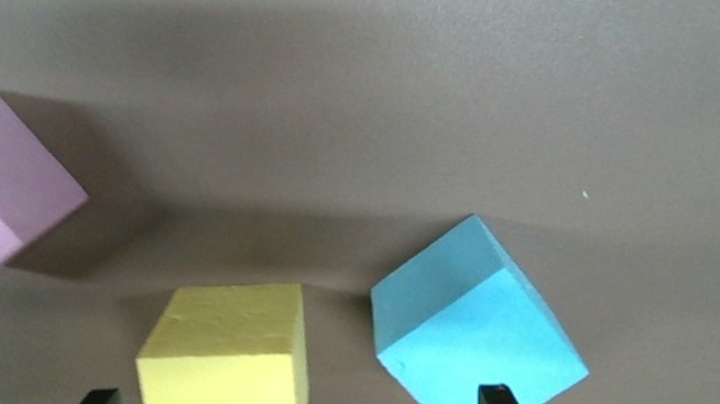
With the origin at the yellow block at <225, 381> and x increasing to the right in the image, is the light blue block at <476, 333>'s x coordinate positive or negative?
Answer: positive
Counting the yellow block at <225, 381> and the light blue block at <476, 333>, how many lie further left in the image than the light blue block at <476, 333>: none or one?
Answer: one
